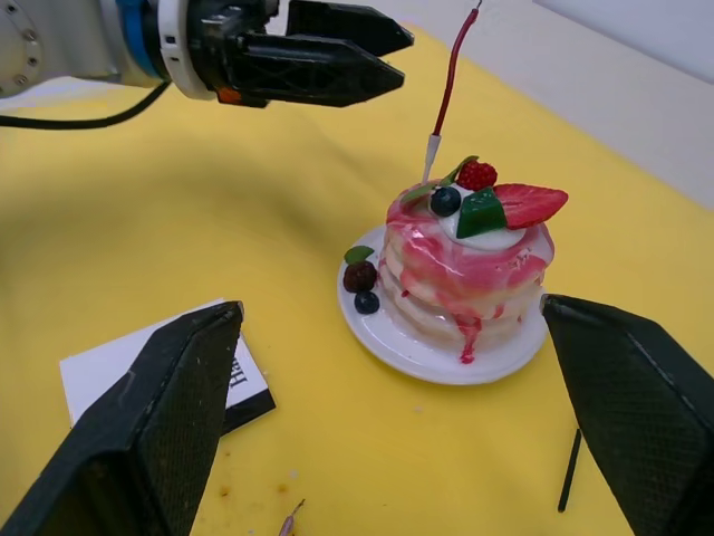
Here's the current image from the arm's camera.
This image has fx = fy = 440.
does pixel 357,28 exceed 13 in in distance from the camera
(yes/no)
no
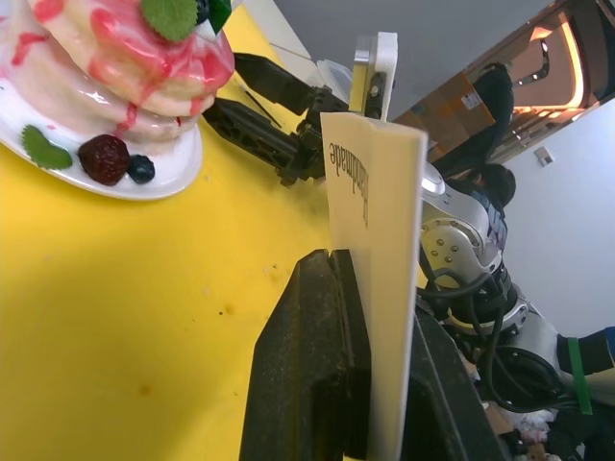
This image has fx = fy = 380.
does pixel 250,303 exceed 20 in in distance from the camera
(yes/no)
no
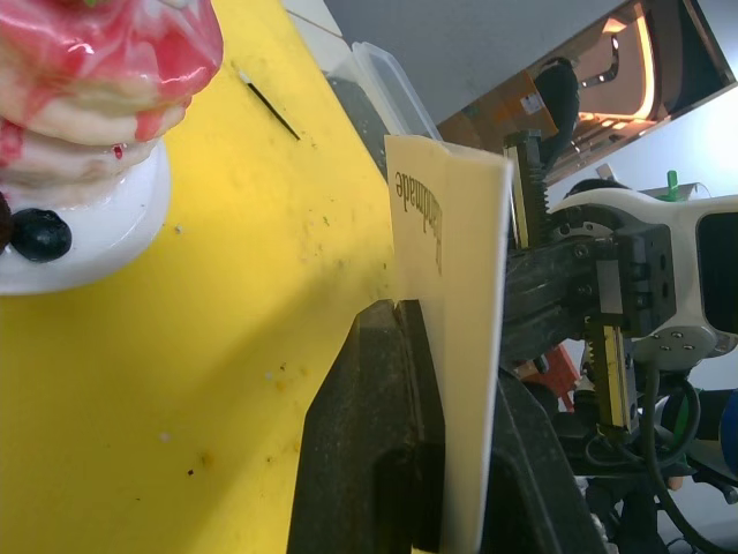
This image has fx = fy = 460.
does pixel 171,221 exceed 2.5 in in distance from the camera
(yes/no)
yes
